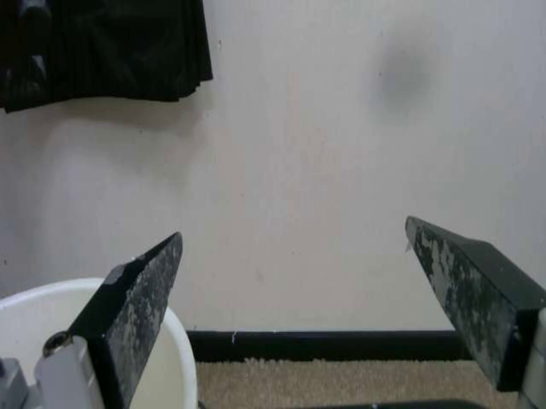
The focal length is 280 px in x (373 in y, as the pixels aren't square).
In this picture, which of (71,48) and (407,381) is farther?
(407,381)

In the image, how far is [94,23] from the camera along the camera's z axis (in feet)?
1.181

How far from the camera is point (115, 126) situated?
1.474 ft

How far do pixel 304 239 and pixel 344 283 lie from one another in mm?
117

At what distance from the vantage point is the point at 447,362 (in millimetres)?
584

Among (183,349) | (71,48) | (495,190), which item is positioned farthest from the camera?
(495,190)

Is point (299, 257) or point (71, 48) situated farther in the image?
point (299, 257)

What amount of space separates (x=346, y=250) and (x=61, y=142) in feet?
1.708

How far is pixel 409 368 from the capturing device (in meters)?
0.574

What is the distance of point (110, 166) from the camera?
0.470 m

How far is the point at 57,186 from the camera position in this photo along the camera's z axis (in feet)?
1.565

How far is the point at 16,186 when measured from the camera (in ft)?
1.552

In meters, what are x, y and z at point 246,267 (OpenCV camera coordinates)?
(-0.052, 0.094, 0.546)

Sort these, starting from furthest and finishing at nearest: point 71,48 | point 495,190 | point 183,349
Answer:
point 495,190 → point 71,48 → point 183,349

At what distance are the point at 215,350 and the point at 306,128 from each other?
386mm

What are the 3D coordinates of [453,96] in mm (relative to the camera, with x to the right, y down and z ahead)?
(297, -134, 454)

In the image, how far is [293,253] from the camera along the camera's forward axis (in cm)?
54.0

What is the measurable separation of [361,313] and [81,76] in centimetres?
59.2

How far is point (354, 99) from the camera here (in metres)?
0.450

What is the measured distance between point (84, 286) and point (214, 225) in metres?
0.229

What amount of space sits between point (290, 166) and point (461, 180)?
1.032 feet

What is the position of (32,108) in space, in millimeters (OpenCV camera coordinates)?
(-378, -112, 434)

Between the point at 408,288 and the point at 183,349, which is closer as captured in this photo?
the point at 183,349
